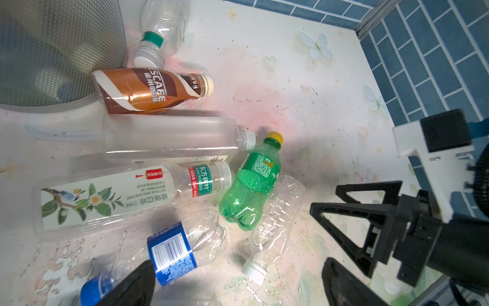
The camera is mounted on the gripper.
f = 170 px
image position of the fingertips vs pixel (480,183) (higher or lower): lower
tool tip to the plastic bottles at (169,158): 174 mm
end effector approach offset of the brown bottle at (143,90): 183 mm
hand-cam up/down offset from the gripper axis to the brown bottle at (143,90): up: 71 mm
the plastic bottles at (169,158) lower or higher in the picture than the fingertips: higher
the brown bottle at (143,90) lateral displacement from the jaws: left: 122 mm
